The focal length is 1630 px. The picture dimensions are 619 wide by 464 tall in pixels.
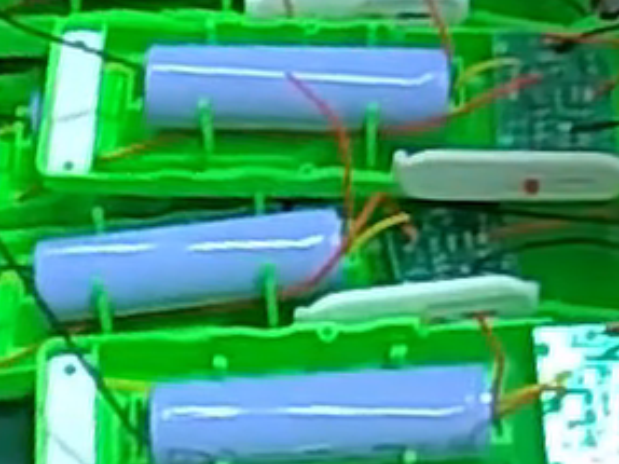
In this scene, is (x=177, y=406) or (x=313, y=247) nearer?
(x=177, y=406)

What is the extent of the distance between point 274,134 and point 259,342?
0.054 m

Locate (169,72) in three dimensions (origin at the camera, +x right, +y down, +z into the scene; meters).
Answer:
(-0.031, -0.035, 0.360)

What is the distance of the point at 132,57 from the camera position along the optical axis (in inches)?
14.39

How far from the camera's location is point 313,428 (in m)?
0.322

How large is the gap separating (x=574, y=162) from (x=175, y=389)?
0.323 ft

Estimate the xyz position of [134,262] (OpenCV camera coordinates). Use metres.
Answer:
(-0.038, 0.007, 0.357)

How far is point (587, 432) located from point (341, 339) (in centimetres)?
5.3

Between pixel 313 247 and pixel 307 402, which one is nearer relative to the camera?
pixel 307 402

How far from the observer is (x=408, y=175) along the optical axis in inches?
13.93

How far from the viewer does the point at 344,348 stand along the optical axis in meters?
0.331

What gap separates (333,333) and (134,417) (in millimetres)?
45

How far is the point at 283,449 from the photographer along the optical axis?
322 mm

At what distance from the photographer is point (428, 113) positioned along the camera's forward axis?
35.9 cm

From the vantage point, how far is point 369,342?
13.06 inches

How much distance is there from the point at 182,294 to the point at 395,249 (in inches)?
1.93

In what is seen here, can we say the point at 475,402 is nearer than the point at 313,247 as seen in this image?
Yes

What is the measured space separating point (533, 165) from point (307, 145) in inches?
2.00

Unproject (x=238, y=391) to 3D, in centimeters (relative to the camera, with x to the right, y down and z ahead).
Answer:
(-1.4, 3.1, 32.4)

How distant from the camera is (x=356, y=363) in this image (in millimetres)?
328

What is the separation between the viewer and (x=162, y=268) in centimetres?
35.6
